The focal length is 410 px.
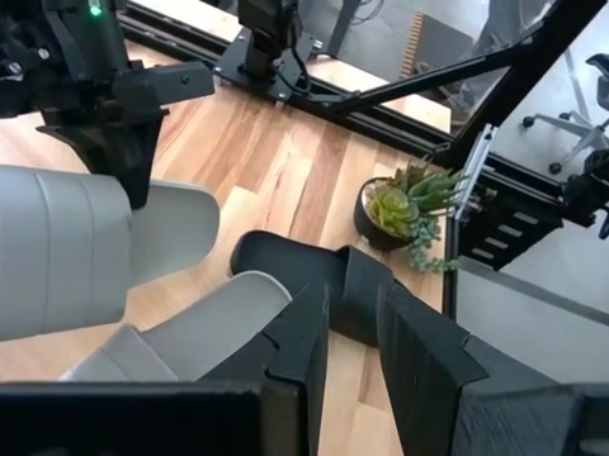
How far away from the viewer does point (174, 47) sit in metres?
0.672

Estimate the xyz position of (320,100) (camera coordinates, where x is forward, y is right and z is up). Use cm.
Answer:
(67.6, 2.7, 20.9)

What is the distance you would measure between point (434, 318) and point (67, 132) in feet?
0.945

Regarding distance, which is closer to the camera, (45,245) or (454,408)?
(454,408)

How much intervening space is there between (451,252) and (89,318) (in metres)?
0.477

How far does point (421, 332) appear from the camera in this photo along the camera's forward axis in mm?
74

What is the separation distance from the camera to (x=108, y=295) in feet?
0.909

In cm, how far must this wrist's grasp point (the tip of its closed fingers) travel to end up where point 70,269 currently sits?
21.7

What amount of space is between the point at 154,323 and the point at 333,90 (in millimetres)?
486

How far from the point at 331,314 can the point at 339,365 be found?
60mm

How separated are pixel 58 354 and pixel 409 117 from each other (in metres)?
0.622

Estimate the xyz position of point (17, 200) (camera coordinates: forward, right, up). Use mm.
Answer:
(238, -162, 15)

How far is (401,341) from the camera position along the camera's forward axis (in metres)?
0.081

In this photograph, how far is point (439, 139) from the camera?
718 mm

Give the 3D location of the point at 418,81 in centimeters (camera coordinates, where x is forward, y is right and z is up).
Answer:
(60.6, 17.0, 21.8)

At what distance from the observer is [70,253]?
255 mm

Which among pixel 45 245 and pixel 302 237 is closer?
pixel 45 245

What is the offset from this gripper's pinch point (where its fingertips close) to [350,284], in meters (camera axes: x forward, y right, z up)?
(0.338, 0.036, -0.042)

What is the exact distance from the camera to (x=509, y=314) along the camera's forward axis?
1.678 meters

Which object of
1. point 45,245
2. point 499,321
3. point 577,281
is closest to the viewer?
point 45,245

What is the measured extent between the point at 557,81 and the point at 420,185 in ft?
10.613

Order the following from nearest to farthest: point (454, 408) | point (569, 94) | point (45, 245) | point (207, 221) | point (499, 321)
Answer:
point (454, 408) → point (45, 245) → point (207, 221) → point (499, 321) → point (569, 94)

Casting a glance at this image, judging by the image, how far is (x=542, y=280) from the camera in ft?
6.055

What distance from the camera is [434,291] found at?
1.802 feet

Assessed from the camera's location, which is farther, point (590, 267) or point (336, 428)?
point (590, 267)

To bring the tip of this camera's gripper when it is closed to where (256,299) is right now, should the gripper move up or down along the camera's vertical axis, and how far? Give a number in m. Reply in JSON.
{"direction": "down", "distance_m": 0.047}

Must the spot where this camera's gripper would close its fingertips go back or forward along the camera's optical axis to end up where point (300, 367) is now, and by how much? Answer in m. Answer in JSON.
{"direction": "back", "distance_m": 0.046}
